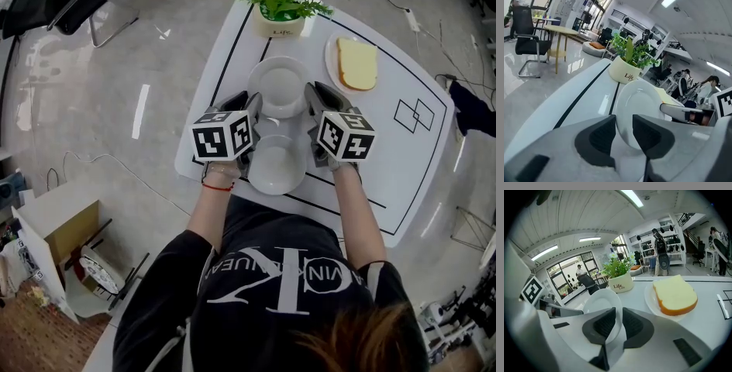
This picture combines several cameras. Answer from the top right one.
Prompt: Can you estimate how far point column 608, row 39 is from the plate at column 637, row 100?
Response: about 342.8 centimeters

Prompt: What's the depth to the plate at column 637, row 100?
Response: about 14.4 centimeters

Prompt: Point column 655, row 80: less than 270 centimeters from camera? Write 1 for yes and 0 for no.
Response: 0

